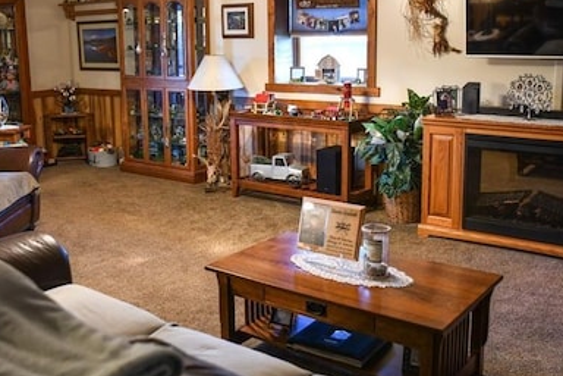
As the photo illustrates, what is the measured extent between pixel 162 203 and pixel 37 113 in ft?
8.90

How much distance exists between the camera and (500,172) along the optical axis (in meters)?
4.41

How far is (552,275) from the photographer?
393 centimetres

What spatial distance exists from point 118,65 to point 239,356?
580cm

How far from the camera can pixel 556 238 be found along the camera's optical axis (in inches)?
165

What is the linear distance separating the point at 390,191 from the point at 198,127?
2266mm

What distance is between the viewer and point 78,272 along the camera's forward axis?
3.95 meters

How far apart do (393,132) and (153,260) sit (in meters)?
1.95

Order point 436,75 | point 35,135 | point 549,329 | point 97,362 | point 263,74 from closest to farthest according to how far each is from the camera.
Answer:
point 97,362, point 549,329, point 436,75, point 263,74, point 35,135

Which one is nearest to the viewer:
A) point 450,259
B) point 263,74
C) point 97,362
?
point 97,362

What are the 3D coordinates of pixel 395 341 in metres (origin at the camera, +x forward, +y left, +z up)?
(2.34, -0.39, -0.53)

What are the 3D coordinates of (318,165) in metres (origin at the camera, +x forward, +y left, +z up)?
(5.31, -0.30, 0.18)

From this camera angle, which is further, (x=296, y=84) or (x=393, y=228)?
(x=296, y=84)

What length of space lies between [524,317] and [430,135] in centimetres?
158

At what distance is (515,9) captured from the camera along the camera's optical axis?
438 centimetres

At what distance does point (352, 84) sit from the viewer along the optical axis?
18.2 ft

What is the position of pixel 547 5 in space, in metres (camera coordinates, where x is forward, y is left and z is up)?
(4.26, -1.71, 1.17)

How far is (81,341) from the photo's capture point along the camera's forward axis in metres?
1.05

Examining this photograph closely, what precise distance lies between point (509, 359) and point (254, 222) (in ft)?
8.07

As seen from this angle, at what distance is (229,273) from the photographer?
2716 mm

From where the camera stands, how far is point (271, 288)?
2.61 meters

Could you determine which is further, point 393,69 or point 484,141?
point 393,69

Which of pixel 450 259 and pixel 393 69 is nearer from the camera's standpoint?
pixel 450 259
